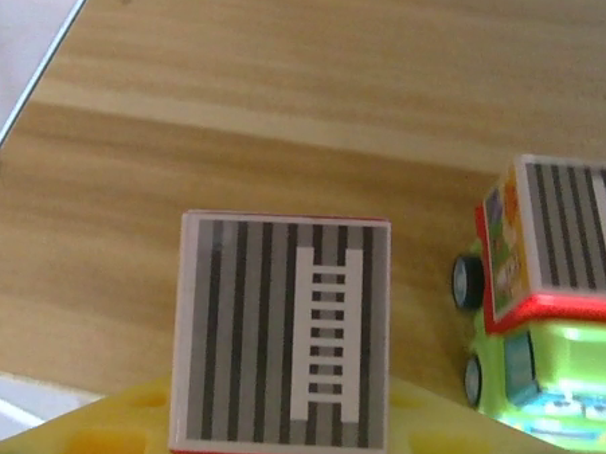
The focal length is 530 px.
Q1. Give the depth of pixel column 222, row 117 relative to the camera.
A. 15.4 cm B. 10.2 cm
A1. A. 15.4 cm

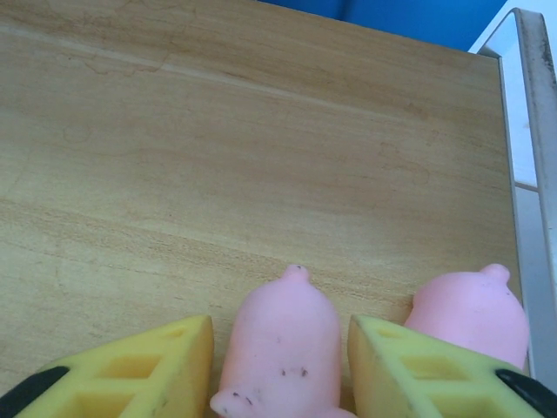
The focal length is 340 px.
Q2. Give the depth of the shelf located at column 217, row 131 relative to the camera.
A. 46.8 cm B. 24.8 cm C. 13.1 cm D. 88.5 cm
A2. C. 13.1 cm

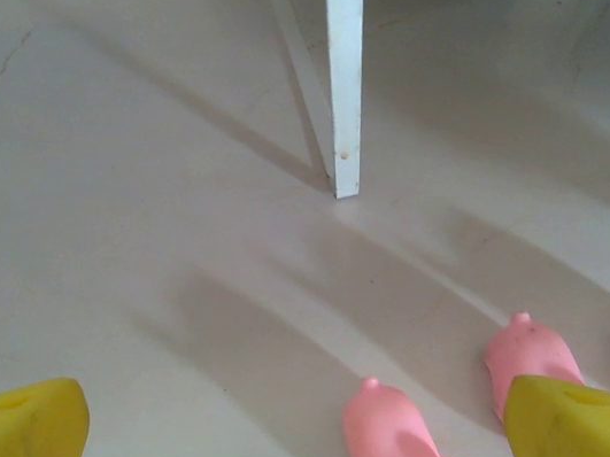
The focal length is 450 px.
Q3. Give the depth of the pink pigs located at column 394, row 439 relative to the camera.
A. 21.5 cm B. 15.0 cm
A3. B. 15.0 cm

